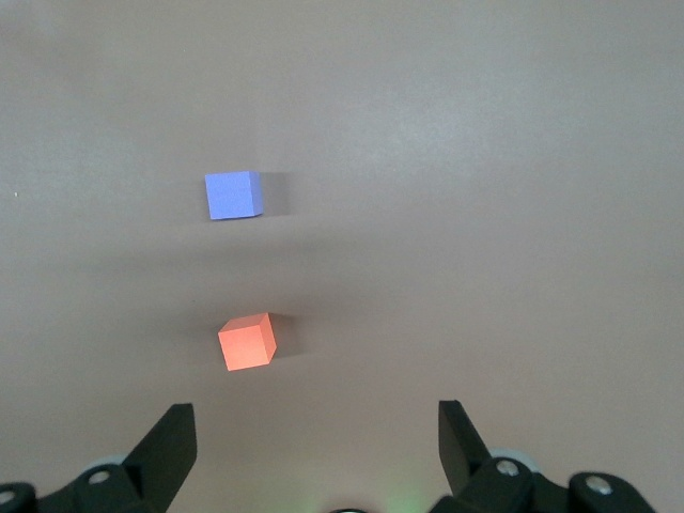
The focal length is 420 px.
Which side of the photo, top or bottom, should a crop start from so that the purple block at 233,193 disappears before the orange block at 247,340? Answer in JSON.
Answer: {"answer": "top"}
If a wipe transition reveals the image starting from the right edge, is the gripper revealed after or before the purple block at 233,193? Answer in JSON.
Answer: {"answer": "before"}
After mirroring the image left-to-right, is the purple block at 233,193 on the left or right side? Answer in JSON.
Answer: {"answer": "right"}
